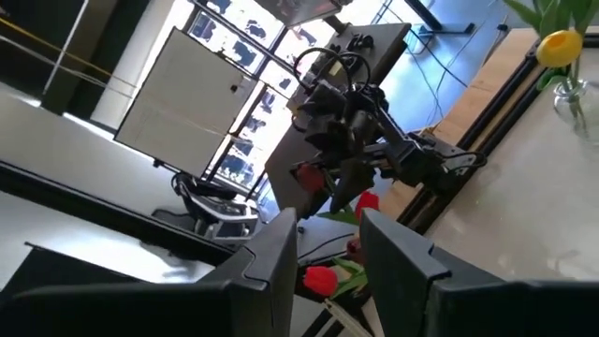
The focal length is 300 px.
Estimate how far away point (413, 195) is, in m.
0.74
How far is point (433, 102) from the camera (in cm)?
211.6
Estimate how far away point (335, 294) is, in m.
0.44
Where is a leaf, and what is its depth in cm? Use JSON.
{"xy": [529, 15], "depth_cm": 40.3}
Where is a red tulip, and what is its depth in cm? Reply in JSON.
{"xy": [321, 281], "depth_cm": 42.5}
